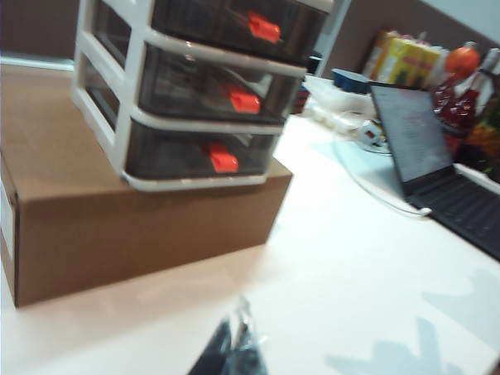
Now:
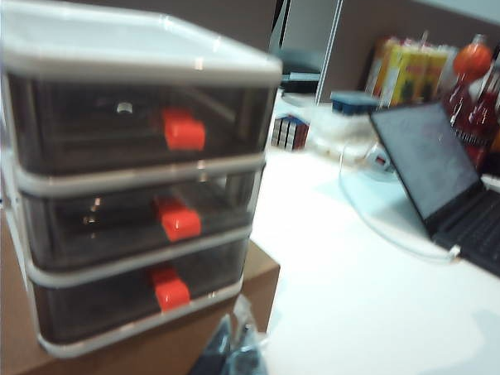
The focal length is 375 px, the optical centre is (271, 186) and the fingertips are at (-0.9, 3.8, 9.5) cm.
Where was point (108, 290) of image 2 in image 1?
[179, 147]
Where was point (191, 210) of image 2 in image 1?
[251, 95]
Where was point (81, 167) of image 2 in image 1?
[188, 35]
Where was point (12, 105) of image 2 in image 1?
out of view
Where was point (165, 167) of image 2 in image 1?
[242, 55]
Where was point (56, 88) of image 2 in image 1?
out of view
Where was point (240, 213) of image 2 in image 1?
[276, 116]
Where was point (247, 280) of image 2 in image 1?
[269, 177]
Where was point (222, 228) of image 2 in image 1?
[264, 121]
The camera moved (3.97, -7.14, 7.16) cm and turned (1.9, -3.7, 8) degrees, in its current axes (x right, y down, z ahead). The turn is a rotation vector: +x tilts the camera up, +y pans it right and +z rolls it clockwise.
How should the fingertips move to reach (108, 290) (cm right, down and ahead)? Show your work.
Match in image 1: (179, 147)
Lens distortion: small
Corrected for the turn = (179, 147) rotated by (-1.9, 3.7, -8) degrees = (201, 171)
Disparity in y = 171 - 290 = -119 px
Pixels from centre = 171 - 186 = -15 px
Depth = (focal length * move down - pixels from centre * move ahead) / disparity = (375 * (-7.14) - (-15) * 7.16) / (-119) = (-2677.5 - (-107.4)) / (-119) = -2570.1 / (-119) = 21.6 cm
Right of the camera = (x - centre x) * depth / focal length = (108 - 271) * 21.6 / 375 = -9.4 cm
Down from the camera = (y - centre y) * depth / focal length = (290 - 186) * 21.6 / 375 = 6.0 cm
From the fingertips = (right, down, depth) - fingertips = (-9.4, 6.0, 21.6) - (-0.9, 3.8, 9.5) = (-8.5, 2.2, 12.1) cm
Would closing now pinch that exact spot? no
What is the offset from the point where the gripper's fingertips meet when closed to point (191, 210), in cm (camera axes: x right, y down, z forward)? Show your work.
Match in image 1: (251, 95)
Lens distortion: small
Corrected for the turn = (251, 95) rotated by (-1.9, 3.7, -8) degrees = (264, 110)
Disparity in y = 110 - 210 = -100 px
Pixels from centre = 110 - 186 = -76 px
Depth = (focal length * move down - pixels from centre * move ahead) / disparity = (375 * (-7.14) - (-76) * 7.16) / (-100) = (-2677.5 - (-544.16)) / (-100) = -2133.34 / (-100) = 21.3 cm
Right of the camera = (x - centre x) * depth / focal length = (191 - 271) * 21.3 / 375 = -4.5 cm
Down from the camera = (y - centre y) * depth / focal length = (210 - 186) * 21.3 / 375 = 1.4 cm
From the fingertips = (right, down, depth) - fingertips = (-4.5, 1.4, 21.3) - (-0.9, 3.8, 9.5) = (-3.6, -2.4, 11.8) cm
Would closing now pinch that exact spot? no
